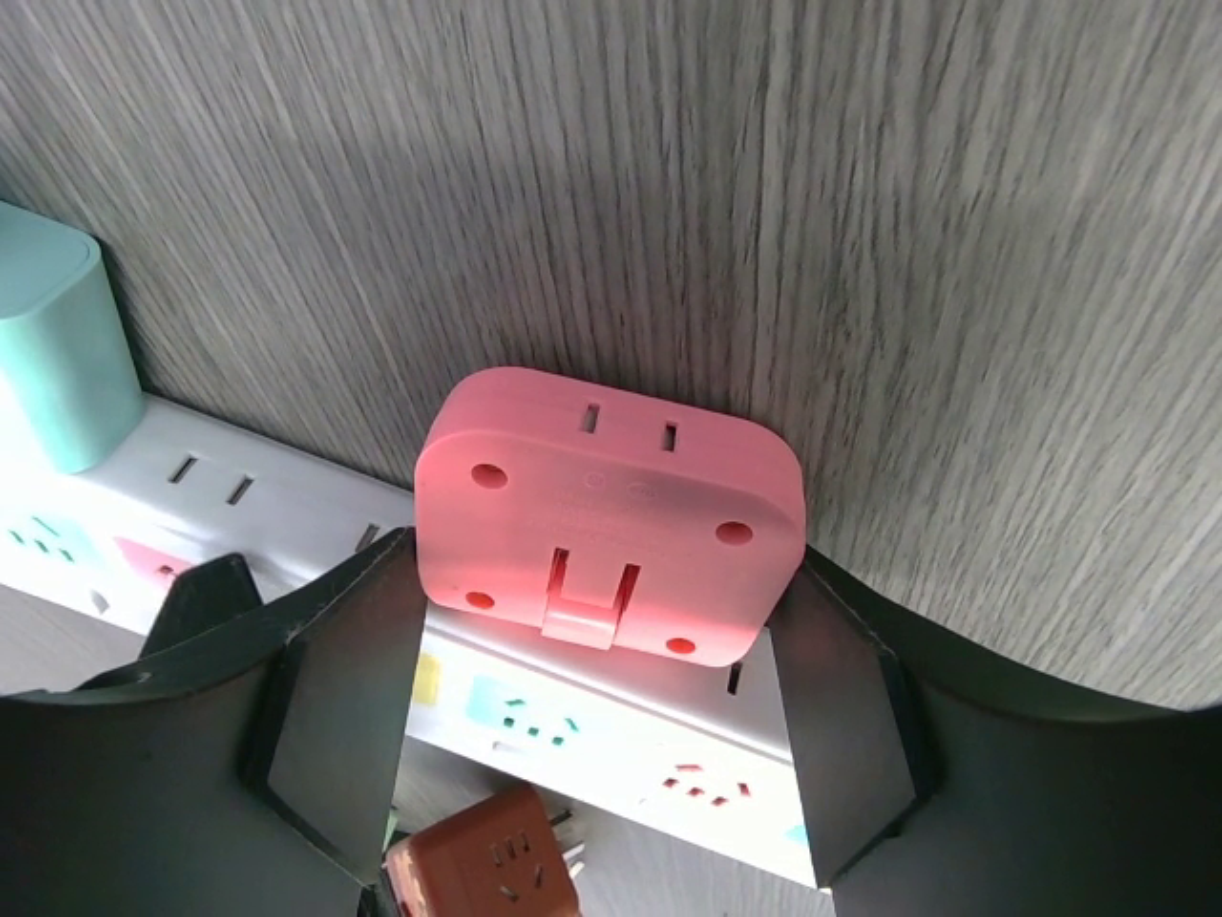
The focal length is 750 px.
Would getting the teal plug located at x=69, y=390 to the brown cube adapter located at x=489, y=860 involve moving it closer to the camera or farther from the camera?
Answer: farther
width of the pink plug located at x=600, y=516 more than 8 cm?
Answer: no
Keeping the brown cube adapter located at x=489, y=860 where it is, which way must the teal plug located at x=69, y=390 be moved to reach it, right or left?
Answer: right
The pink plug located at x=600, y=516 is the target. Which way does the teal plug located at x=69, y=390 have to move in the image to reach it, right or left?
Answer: right
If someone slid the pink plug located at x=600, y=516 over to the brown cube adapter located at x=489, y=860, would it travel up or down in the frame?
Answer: down
